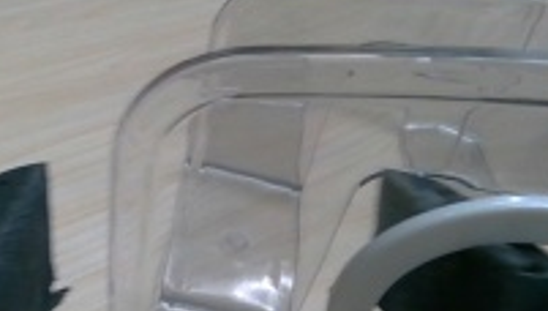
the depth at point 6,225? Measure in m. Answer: 0.073
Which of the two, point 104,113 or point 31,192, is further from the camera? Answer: point 104,113
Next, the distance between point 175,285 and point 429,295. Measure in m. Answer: 0.141
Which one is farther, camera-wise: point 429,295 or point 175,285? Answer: point 175,285
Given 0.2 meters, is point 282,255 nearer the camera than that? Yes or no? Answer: No.
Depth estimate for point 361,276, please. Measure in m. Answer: 0.090
